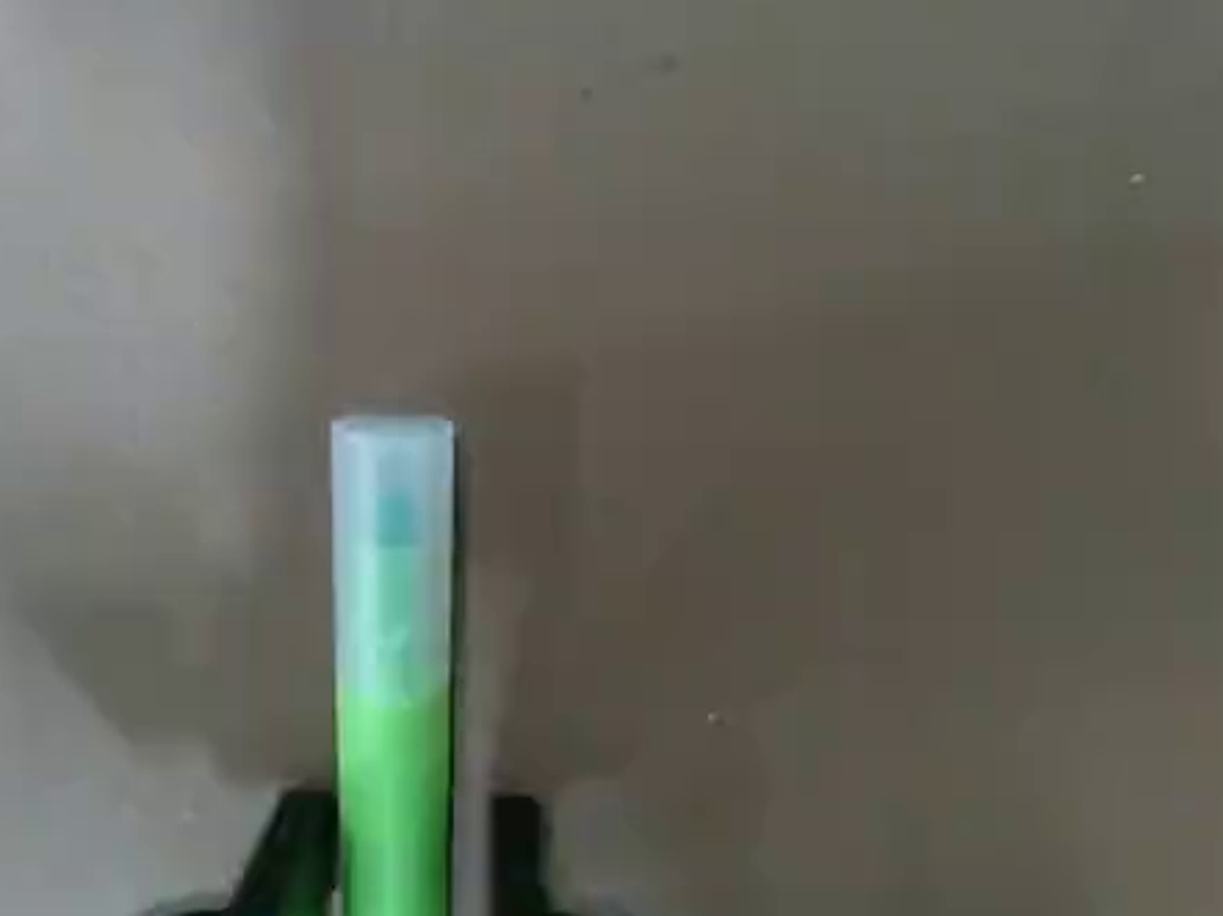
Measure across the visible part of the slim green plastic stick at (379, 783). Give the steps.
Actual span ≈ 1.5 cm
Edges: (336, 783), (452, 783)
Apparent span = 452 - 336 = 116 px
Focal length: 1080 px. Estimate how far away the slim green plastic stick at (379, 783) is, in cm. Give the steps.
Distance = focal length × actual span / apparent span = 1080 × 1.5 / 116 = 14.0 cm
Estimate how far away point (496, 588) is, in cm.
14.2
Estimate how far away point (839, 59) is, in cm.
12.6
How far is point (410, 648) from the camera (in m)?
0.132
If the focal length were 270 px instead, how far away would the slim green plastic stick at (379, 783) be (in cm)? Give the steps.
Distance = focal length × actual span / apparent span = 270 × 1.5 / 116 = 3.5 cm
